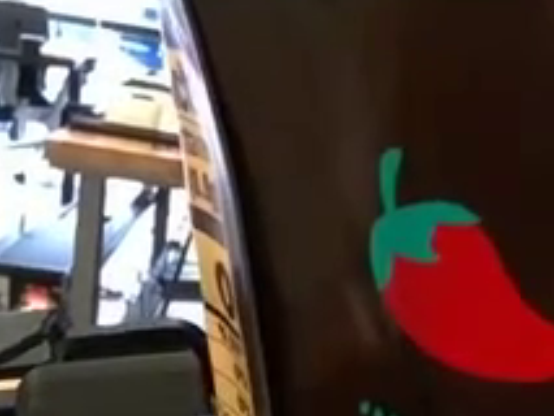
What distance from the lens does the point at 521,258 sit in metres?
0.064

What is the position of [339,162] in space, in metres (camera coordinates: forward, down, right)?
(0.065, -0.003, 0.005)

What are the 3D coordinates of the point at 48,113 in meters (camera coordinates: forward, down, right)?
(3.928, -0.405, -0.998)

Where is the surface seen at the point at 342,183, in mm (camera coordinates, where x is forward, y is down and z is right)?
(65, -2, 5)

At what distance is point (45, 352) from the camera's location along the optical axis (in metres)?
0.140

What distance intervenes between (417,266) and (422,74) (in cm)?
1.5

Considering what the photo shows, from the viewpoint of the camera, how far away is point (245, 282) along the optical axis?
0.073m

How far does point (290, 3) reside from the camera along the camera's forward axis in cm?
6.3

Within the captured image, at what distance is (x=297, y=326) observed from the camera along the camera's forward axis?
71mm

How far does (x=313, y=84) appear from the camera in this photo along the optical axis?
2.52 inches

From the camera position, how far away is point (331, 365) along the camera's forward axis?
2.76 inches

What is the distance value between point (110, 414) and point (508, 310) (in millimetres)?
79

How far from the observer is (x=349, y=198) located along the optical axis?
65 mm

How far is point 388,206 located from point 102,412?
0.078m

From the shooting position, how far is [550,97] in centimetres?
6.1
